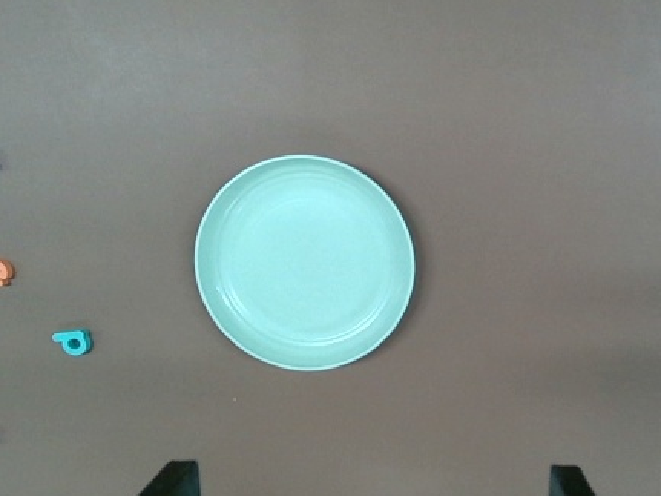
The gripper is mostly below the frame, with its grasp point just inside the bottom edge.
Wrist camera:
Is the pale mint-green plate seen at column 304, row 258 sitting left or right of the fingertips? left
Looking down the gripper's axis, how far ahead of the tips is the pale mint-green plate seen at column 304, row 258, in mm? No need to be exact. 396 mm
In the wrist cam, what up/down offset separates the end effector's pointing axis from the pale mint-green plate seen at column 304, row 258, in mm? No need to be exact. 17 mm up
